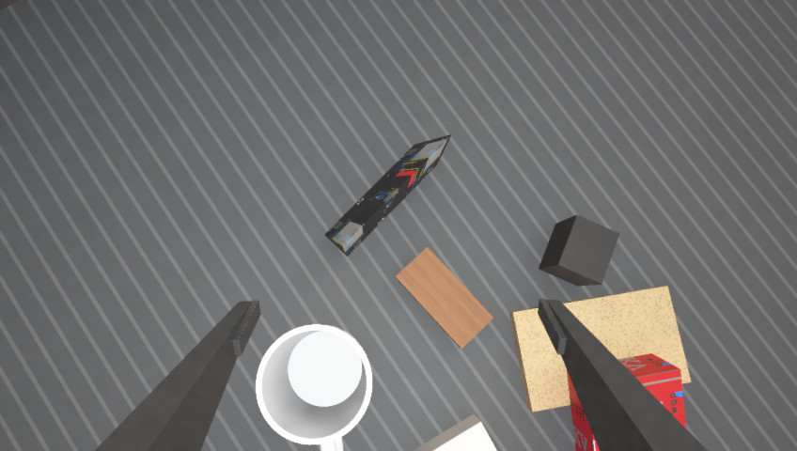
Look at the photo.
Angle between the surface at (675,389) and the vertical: 76 degrees
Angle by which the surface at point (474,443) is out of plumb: 90 degrees
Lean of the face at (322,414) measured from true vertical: 4 degrees
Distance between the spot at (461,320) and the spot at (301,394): 0.135 m
